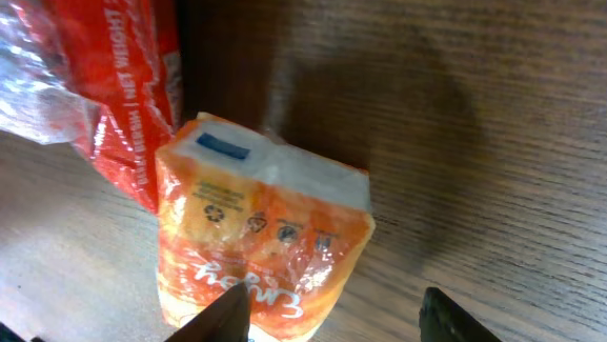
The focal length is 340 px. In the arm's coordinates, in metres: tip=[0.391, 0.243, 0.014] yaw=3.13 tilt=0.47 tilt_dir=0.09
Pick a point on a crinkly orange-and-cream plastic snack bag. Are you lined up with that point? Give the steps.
Crinkly orange-and-cream plastic snack bag: at (267, 222)
Where the gripper would land: (332, 303)
Offset right in the picture ≈ -0.013 m
Offset up in the picture ≈ 0.028 m
Picture right, in the arm's axes = (cos(yaw), sin(yaw)) = (cos(3.13), sin(3.13)) = (-1.000, 0.012)
Picture up, in the arm's axes = (-sin(yaw), cos(yaw)) = (-0.012, -1.000)
Move = offset right · picture right + offset up · picture up = -0.013 · (-1.000, 0.012) + 0.028 · (-0.012, -1.000) = (0.013, -0.028) m
Goal = tip + move = (0.391, 0.243) + (0.013, -0.028) = (0.404, 0.215) m
Length of the move = √(0.013² + (-0.028)²) = 0.031 m
Lined up (within 0.02 m)? 0.031 ≥ 0.02, so no
